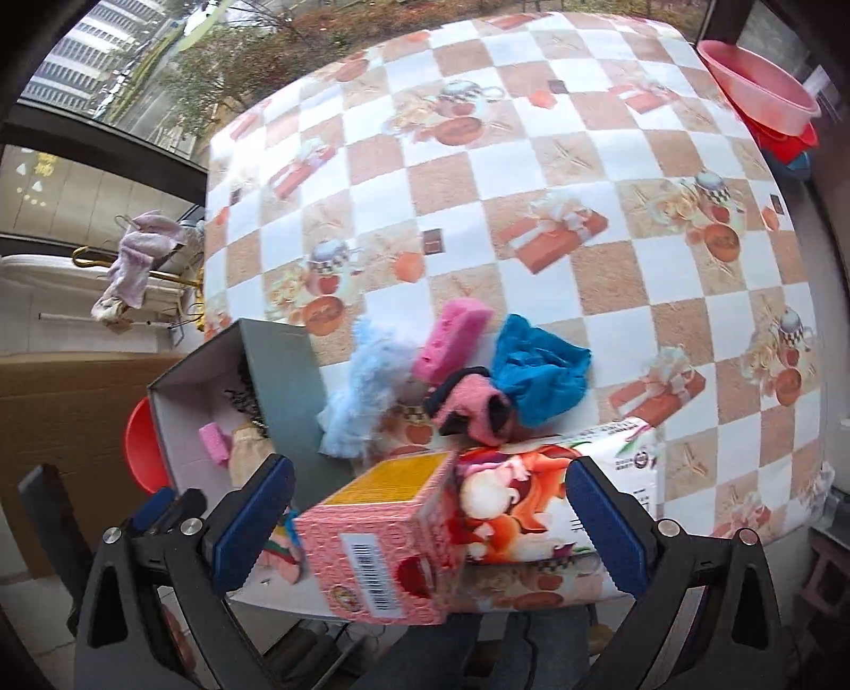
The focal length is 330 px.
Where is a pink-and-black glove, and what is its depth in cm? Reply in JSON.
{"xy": [473, 406], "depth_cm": 22.7}
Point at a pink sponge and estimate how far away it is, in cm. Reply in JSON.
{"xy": [454, 339], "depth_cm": 23.7}
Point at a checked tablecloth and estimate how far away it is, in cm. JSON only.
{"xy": [478, 175], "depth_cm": 27.8}
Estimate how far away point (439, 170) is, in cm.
28.8
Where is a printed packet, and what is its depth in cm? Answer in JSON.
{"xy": [531, 509], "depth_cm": 20.8}
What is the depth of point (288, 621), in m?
0.87
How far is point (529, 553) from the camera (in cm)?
20.9
